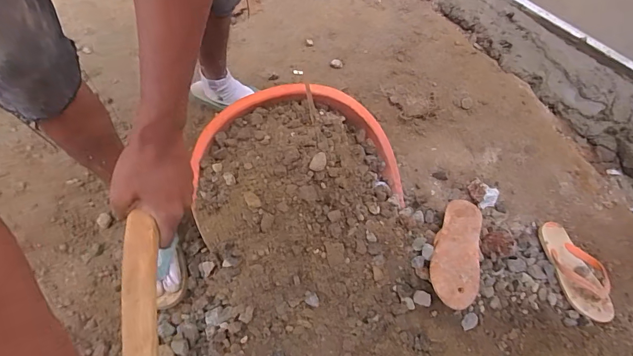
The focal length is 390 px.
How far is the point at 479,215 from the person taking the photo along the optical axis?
857 millimetres

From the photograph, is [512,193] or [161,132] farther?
[512,193]

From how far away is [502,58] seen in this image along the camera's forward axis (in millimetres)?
1194

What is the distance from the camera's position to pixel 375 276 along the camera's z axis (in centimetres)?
80.9

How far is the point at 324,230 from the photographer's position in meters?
0.774

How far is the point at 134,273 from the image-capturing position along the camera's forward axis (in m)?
0.390

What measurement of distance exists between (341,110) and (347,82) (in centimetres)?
26.4

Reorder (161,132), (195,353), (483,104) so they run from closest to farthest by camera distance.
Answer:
(161,132)
(195,353)
(483,104)

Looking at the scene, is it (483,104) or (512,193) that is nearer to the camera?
(512,193)

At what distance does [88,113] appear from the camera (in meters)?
0.629

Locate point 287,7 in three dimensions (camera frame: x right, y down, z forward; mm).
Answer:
(-93, -550, 1242)

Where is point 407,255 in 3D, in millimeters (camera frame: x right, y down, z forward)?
(197, 167, 831)

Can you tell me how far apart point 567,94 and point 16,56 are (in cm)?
129.6

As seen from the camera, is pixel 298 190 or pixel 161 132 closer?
pixel 161 132

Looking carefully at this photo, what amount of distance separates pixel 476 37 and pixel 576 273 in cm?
78.5

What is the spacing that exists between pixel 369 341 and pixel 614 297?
561 mm

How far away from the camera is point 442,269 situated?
785 millimetres

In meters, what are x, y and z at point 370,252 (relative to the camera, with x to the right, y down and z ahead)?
(0.114, 0.157, 0.812)

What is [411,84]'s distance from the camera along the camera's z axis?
3.604 ft

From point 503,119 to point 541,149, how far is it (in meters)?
0.126

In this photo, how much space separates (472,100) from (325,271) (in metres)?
0.668

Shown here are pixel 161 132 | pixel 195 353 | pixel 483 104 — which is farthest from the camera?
pixel 483 104

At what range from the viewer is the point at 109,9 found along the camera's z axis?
1198mm
